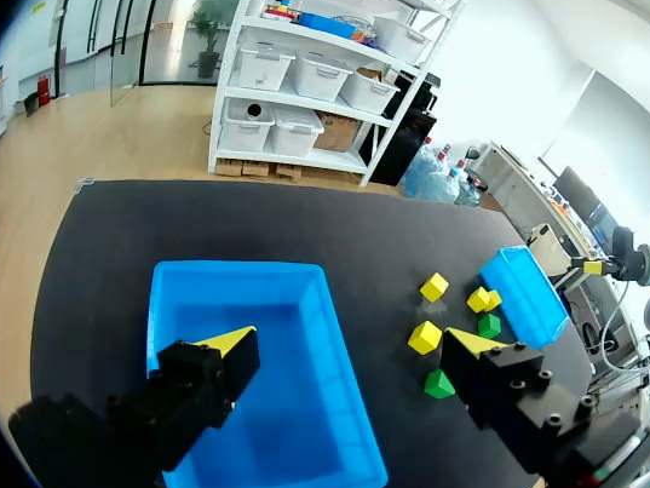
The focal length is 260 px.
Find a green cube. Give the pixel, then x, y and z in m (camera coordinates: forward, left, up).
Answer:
[439, 384], at (0.252, -0.135, -0.172)

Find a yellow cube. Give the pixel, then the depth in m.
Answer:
[424,336], 0.294 m

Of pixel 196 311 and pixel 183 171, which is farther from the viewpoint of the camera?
pixel 183 171

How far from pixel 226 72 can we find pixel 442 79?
1783mm

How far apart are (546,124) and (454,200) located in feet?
7.75

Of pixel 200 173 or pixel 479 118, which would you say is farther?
pixel 479 118

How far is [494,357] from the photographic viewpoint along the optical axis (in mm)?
63

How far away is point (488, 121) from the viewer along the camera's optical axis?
2.09 meters

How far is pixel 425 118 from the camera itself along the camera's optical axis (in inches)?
61.16

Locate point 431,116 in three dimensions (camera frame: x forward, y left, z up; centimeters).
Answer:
(155.3, -74.9, 91.9)

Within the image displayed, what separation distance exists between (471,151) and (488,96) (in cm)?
70.0

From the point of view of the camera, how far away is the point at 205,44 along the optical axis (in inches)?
75.89

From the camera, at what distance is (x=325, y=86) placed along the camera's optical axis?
124.0 centimetres

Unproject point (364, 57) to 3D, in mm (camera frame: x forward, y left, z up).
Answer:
(1466, -255, 1348)

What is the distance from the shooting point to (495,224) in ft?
2.24

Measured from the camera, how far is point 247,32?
116.9cm

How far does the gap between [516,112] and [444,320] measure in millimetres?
3022

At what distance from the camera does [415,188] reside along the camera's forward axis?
1.87m

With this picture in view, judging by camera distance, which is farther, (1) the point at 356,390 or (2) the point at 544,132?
(2) the point at 544,132
